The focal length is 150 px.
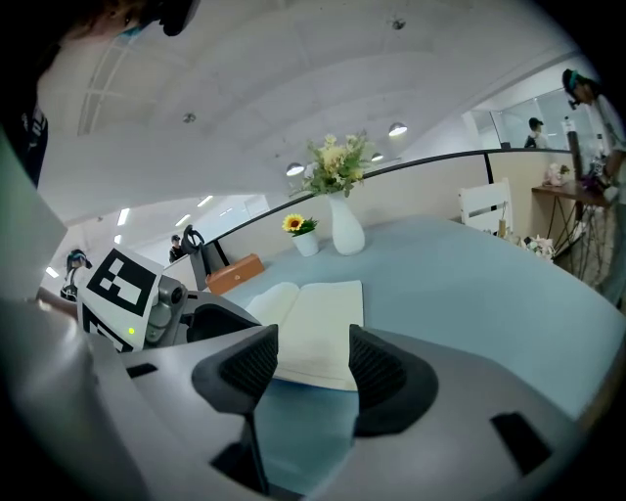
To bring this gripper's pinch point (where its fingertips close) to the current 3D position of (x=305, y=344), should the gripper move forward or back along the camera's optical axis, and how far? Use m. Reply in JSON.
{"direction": "forward", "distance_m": 0.086}

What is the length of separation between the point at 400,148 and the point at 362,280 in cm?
562.0

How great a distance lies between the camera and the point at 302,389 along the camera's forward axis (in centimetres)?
13.5

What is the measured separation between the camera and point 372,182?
0.647 metres

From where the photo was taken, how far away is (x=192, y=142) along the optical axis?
6.644 ft

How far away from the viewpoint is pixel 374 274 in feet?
1.029

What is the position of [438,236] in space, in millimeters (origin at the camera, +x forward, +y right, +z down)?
(352, 372, -53)

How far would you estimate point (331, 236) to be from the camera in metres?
0.783

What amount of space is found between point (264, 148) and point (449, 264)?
4.832 meters

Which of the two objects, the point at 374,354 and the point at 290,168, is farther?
the point at 290,168

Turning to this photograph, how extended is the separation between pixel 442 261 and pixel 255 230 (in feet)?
2.912

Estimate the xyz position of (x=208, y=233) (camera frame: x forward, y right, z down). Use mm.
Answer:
(4543, -3583, -734)

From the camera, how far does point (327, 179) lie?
38.7 centimetres

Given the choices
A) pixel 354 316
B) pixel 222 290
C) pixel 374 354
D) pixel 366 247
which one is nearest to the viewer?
pixel 374 354

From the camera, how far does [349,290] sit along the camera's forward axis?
0.286m

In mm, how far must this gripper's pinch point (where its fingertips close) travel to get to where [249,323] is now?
108

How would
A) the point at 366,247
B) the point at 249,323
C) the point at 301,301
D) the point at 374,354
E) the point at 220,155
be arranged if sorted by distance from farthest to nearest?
the point at 220,155 > the point at 366,247 > the point at 301,301 > the point at 249,323 > the point at 374,354

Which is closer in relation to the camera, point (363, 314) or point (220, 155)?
point (363, 314)

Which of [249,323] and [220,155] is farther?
[220,155]

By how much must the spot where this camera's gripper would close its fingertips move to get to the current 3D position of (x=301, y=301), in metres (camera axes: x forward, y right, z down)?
(0.191, -0.013, 0.046)

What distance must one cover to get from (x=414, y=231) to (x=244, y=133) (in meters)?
4.226

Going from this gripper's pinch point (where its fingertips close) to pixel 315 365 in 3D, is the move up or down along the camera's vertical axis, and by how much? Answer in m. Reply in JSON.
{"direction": "down", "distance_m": 0.084}

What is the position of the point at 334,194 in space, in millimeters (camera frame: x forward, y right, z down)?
(418, 67, -179)

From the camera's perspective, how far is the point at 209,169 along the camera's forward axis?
8.455ft

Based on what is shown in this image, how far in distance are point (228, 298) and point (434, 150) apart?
4.872 metres

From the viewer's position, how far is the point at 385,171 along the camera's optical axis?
2.024 ft

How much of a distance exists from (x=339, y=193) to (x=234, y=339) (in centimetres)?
43.5
